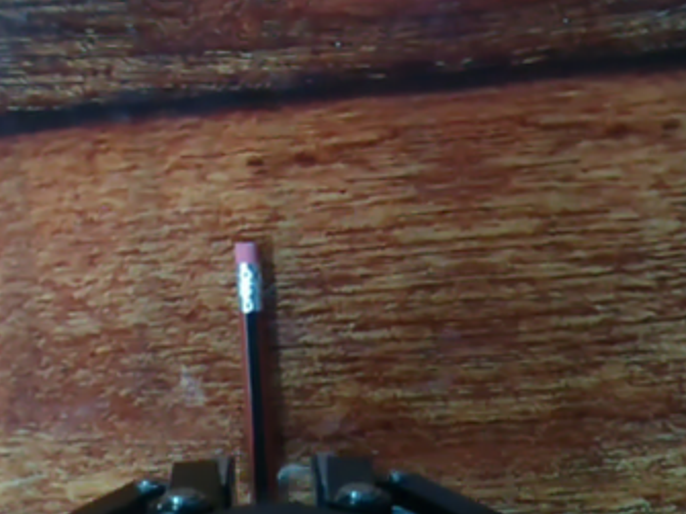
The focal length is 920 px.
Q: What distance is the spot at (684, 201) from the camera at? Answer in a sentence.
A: The estimated depth of the spot at (684, 201) from the camera is 27.1 centimeters.
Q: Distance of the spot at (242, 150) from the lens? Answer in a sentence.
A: Relative to the camera, the spot at (242, 150) sits at a depth of 26.9 centimeters.
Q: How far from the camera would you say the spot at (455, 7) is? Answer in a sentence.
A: The z-distance from the camera to the spot at (455, 7) is 26.7 centimeters.
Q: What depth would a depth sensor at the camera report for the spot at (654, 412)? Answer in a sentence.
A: From the lens, the spot at (654, 412) is about 27.3 centimeters away.
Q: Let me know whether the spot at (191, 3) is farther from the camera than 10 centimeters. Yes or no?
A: Yes.
